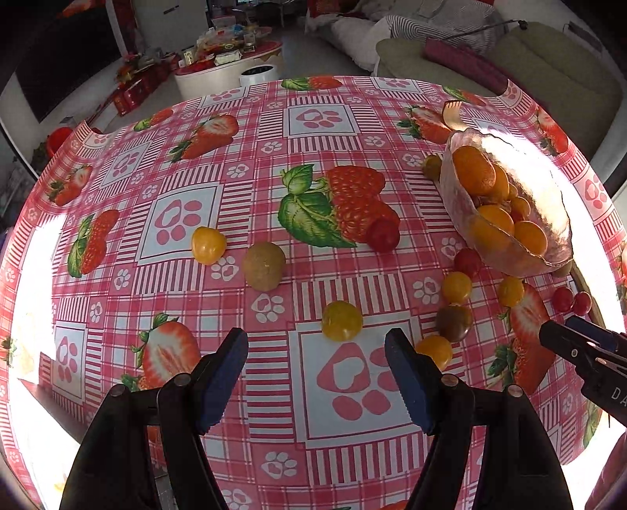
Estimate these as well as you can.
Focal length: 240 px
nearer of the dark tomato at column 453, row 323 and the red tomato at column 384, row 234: dark tomato
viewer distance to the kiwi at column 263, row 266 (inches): 5.0
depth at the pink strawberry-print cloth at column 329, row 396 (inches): 4.5
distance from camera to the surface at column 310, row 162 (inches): 7.4
